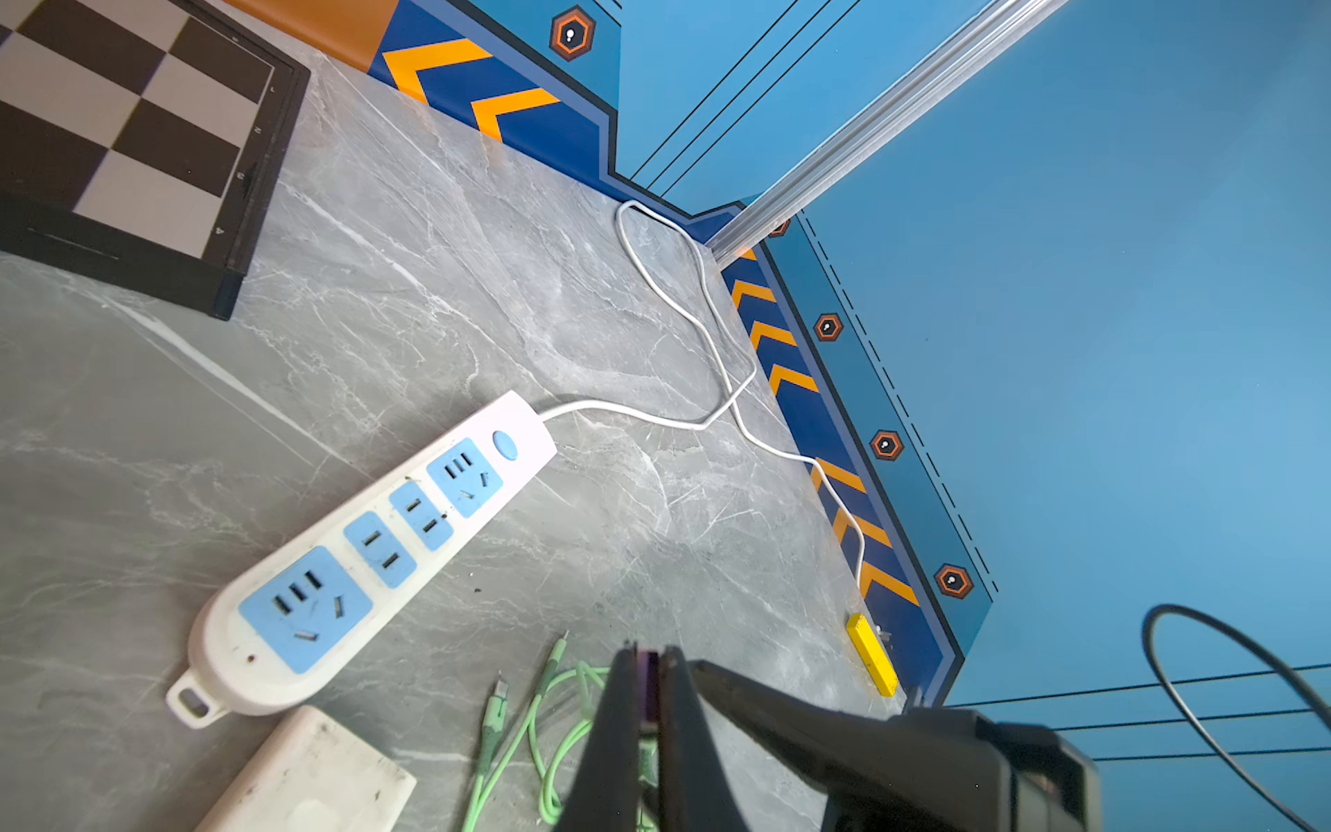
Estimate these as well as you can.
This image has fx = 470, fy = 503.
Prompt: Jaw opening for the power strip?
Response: 1.9 inches

